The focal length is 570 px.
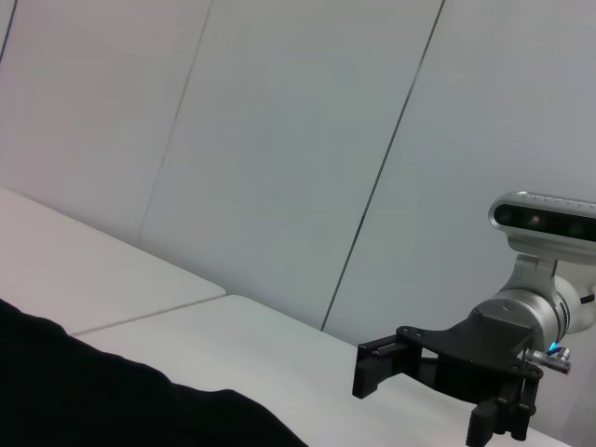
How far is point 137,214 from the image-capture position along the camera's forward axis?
1.021 metres

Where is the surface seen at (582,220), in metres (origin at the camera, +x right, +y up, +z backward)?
(0.239, 0.005, -0.471)

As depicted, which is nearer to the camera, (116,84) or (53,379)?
(53,379)

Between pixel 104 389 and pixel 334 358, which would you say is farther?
pixel 334 358

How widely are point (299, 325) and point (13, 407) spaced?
514 millimetres

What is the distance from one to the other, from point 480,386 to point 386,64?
58.2 centimetres

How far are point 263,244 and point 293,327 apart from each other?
0.155m

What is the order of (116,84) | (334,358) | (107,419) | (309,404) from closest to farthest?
(107,419) → (309,404) → (334,358) → (116,84)

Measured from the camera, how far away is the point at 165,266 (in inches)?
37.17

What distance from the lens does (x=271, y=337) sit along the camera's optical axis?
2.607 ft

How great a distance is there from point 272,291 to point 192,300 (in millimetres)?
163

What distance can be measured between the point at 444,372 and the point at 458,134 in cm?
50.0

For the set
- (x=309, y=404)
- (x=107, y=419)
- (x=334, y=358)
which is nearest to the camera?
(x=107, y=419)

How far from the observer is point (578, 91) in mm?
792

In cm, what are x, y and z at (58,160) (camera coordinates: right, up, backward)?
(-43.3, 12.2, -106.2)

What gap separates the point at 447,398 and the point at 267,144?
476 mm

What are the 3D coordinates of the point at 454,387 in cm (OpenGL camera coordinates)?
(12.0, -11.9, -42.0)

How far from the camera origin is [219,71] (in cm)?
95.3

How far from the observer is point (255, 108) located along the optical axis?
936 mm

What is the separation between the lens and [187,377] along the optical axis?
588 millimetres

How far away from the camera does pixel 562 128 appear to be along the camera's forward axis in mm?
800

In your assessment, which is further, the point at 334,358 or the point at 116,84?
the point at 116,84

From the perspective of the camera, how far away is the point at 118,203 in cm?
103.1
